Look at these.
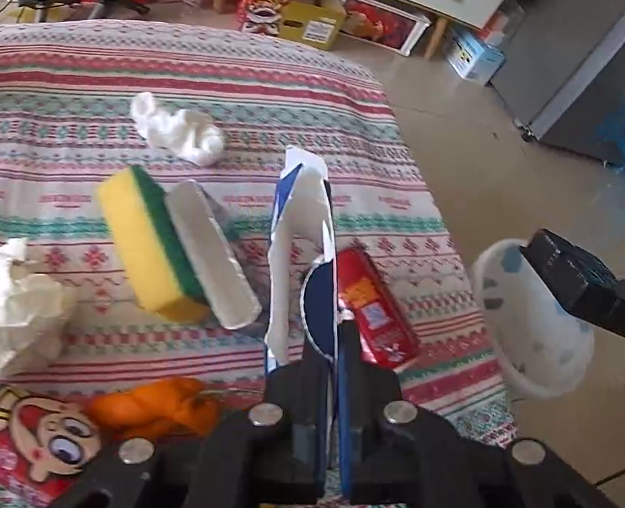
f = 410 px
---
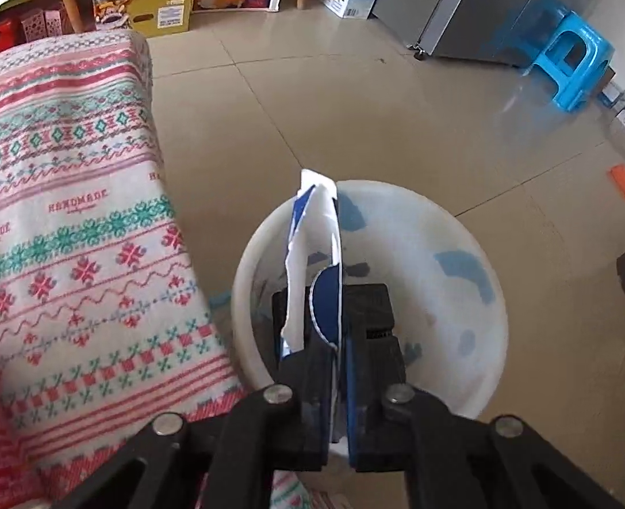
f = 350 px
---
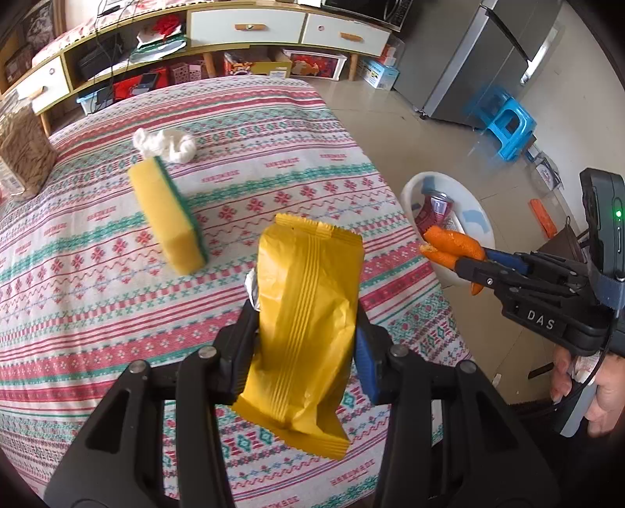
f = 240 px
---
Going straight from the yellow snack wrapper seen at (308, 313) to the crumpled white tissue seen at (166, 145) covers 224 mm.
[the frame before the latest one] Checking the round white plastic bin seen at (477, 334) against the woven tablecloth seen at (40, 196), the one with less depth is the woven tablecloth.
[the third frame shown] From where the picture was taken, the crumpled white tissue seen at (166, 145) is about 205 mm away.
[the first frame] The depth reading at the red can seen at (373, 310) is 239 mm.
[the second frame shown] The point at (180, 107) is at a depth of 658 mm.
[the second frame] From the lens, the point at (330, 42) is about 940 mm away.
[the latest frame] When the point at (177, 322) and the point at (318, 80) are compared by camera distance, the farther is the point at (318, 80).
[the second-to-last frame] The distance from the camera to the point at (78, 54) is 237 mm.
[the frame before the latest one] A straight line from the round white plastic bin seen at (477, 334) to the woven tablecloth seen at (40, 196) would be 312 mm long.
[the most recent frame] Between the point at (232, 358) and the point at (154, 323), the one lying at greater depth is the point at (154, 323).
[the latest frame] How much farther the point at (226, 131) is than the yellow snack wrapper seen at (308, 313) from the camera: 170 mm.
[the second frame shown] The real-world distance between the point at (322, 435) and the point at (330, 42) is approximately 1108 mm.
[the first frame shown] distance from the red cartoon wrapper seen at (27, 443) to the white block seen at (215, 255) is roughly 137 mm
